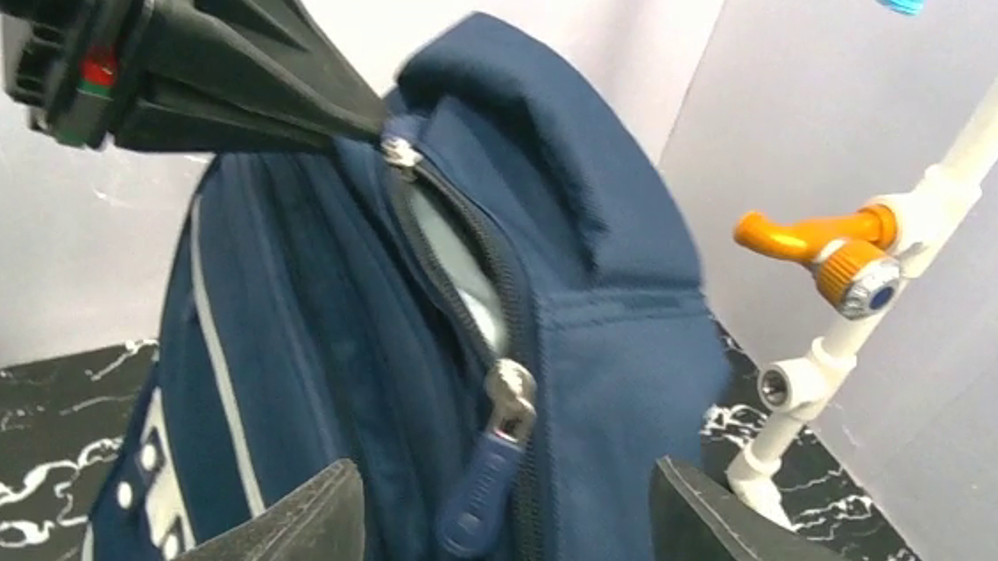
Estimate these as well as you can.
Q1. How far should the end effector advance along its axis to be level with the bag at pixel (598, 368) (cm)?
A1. 3.6 cm

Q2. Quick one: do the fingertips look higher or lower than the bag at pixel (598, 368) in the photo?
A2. lower

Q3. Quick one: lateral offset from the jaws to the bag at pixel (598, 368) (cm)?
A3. 2.7 cm right

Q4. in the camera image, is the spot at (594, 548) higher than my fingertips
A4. no

